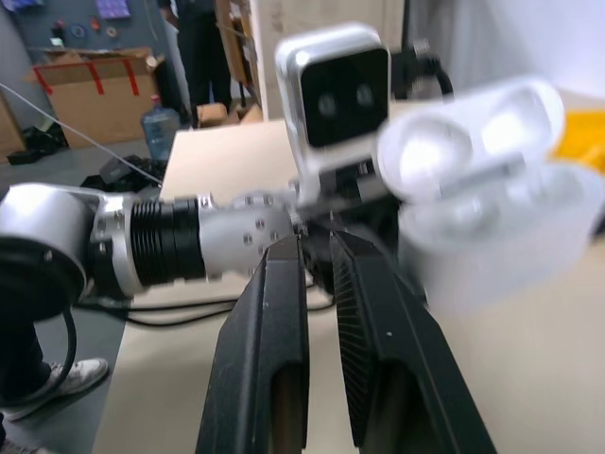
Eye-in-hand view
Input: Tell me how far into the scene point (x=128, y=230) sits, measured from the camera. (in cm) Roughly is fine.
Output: 23 centimeters.
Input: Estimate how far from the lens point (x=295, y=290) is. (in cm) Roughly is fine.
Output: 7 centimeters.
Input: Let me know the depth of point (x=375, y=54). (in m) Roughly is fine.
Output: 0.17 meters.
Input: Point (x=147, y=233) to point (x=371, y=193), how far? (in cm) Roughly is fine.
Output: 14 centimeters.
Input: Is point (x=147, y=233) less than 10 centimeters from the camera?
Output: Nope.
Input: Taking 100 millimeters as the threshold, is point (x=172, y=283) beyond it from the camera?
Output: Yep.
